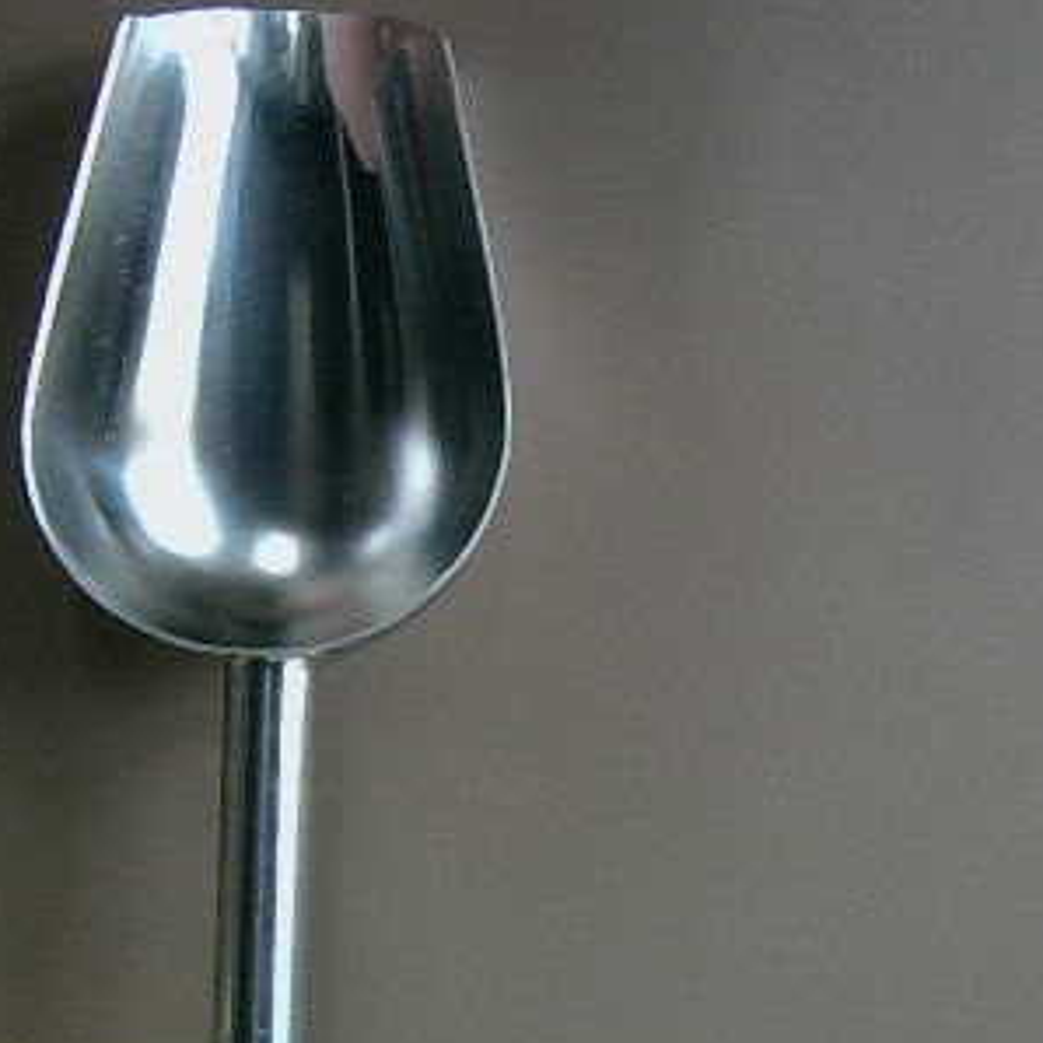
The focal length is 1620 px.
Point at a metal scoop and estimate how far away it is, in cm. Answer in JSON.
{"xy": [267, 348], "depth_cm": 35.2}
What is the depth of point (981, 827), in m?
0.386
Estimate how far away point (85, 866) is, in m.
0.371
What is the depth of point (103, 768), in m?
0.370
